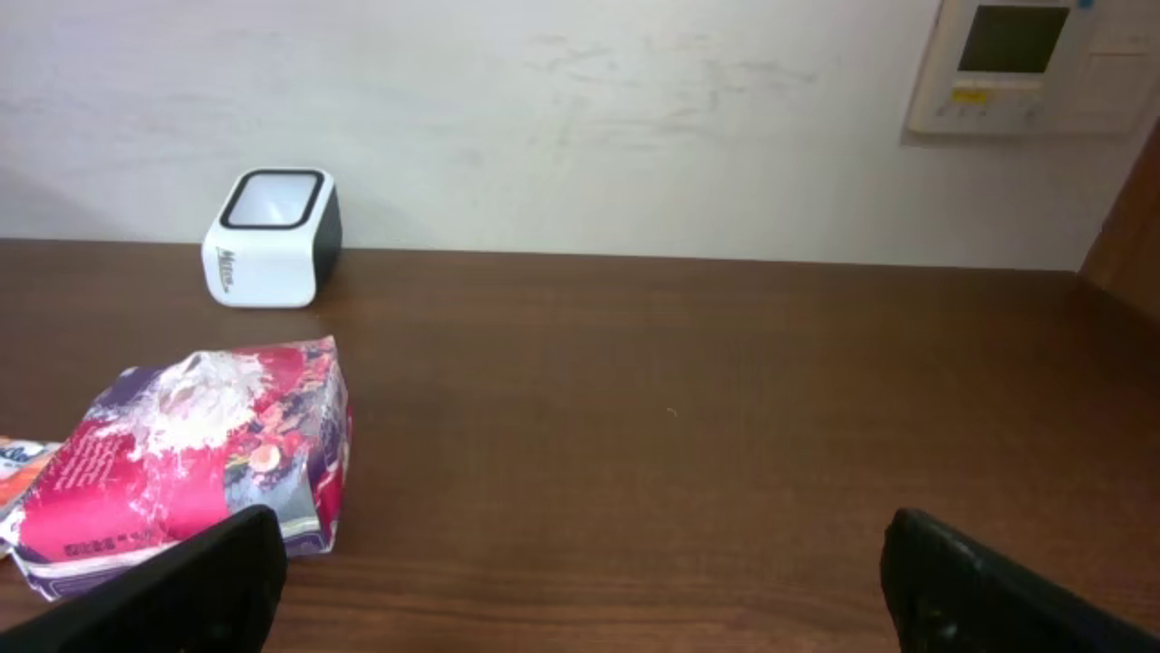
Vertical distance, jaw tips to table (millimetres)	167
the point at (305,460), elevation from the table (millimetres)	56
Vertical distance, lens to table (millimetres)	244
